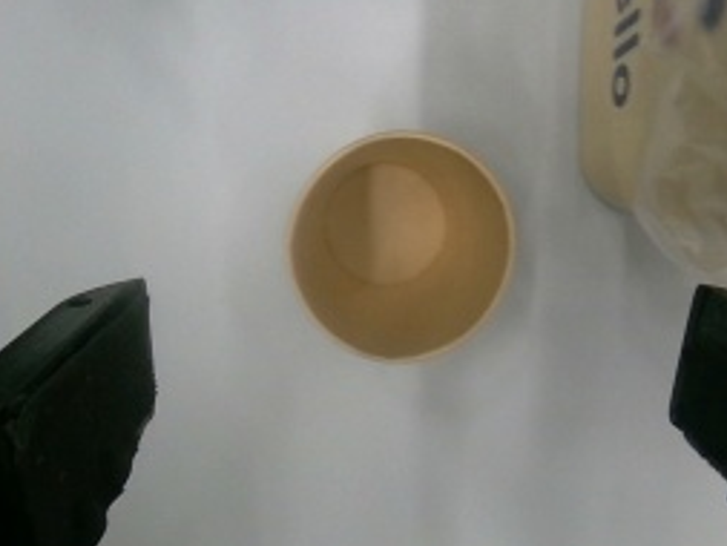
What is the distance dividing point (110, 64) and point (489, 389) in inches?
8.77

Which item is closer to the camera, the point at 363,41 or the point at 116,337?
the point at 116,337

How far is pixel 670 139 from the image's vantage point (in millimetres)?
187

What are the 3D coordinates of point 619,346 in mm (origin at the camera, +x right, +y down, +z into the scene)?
(118, 34, 292)

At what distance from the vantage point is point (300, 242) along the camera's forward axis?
214 millimetres

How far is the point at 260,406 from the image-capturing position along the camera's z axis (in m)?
0.295

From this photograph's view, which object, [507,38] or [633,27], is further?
[507,38]

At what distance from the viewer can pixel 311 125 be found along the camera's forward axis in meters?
0.272

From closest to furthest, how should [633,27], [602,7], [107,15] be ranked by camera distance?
[633,27] → [602,7] → [107,15]

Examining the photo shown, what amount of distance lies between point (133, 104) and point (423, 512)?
233mm

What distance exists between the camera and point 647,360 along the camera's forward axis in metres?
0.293

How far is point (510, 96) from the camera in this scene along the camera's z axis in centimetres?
27.1

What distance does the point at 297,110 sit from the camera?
0.887ft

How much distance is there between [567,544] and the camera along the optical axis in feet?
1.015

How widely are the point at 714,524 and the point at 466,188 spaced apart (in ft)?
0.723

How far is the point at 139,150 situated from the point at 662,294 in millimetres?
244

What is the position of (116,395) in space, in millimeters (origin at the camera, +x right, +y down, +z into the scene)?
(-32, 16, 79)
